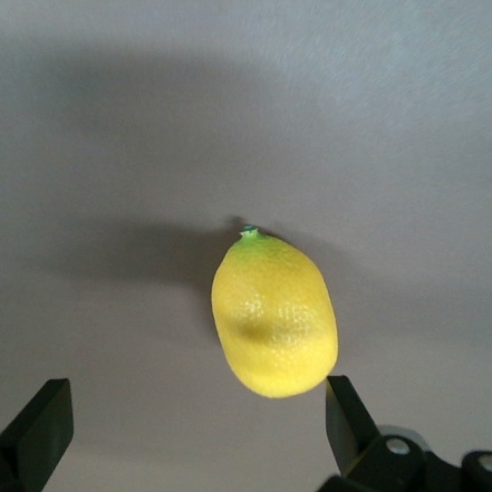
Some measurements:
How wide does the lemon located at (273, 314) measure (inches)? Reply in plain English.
To grasp the lemon located at (273, 314), the gripper must open about 2.2in.
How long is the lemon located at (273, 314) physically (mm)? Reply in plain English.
At full length, the lemon located at (273, 314) measures close to 85mm.
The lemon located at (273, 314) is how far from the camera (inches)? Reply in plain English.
Relative to the camera, the lemon located at (273, 314) sits at a depth of 7.7in.
